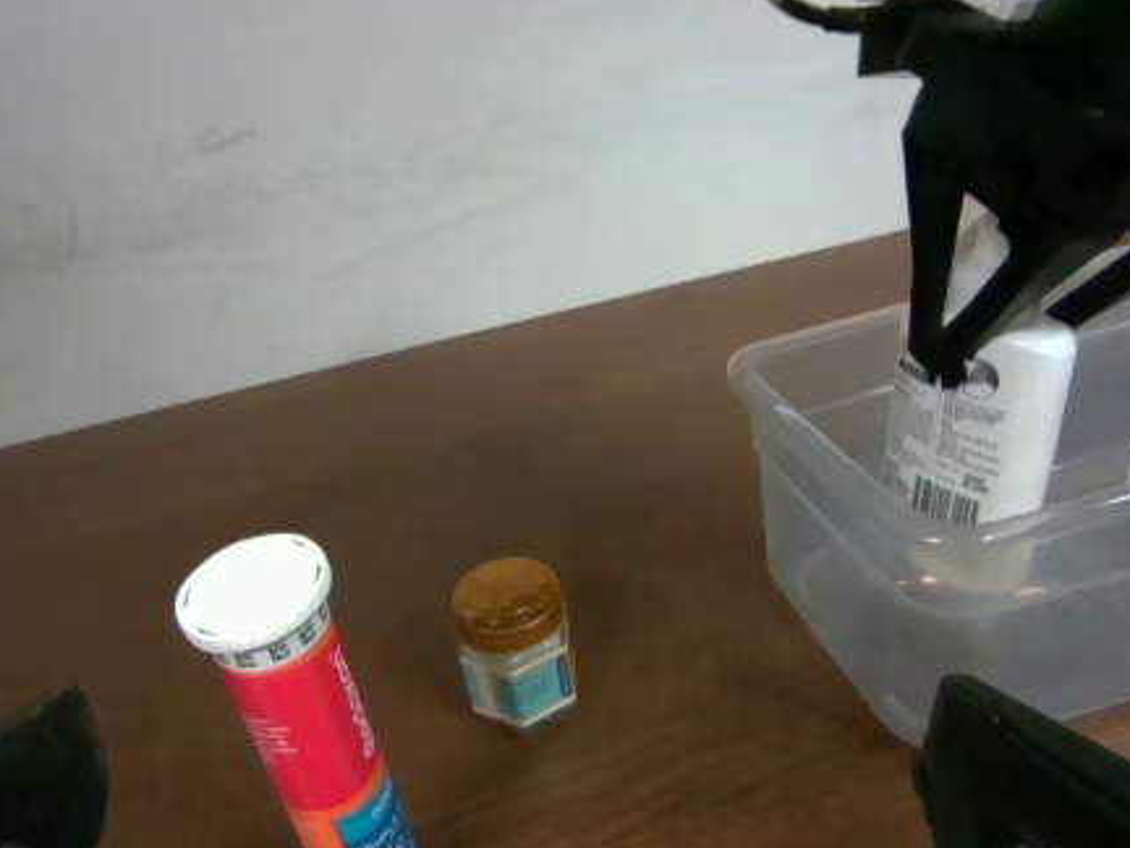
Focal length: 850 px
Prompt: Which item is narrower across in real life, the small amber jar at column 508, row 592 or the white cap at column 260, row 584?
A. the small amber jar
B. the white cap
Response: B.

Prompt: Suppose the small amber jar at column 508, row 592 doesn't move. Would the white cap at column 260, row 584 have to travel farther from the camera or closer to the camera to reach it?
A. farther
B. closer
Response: A.

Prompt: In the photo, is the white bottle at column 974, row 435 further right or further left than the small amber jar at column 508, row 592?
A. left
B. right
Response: B.

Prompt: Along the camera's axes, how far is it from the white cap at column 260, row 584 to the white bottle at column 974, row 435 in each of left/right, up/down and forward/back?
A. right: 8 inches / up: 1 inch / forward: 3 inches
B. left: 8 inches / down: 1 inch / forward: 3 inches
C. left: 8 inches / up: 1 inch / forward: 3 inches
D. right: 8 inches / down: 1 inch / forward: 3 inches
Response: A.

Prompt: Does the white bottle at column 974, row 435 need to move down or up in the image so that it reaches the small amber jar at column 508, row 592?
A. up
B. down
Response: B.

